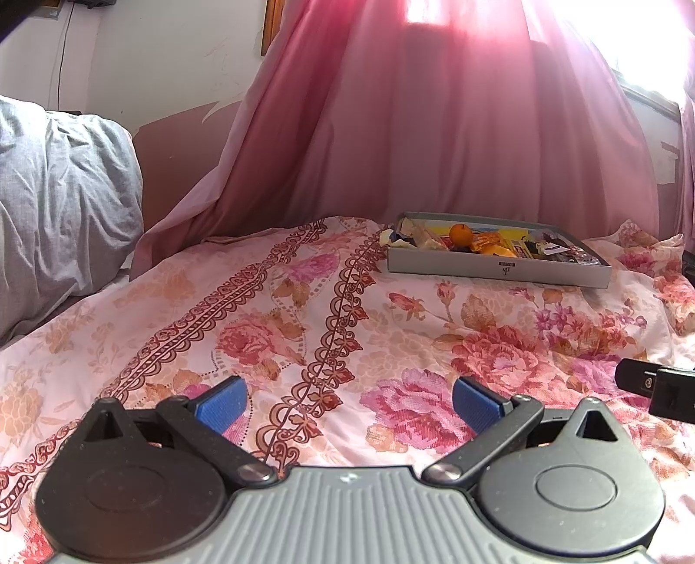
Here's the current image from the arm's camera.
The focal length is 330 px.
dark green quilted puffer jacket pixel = not in the image
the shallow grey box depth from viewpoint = 408 mm
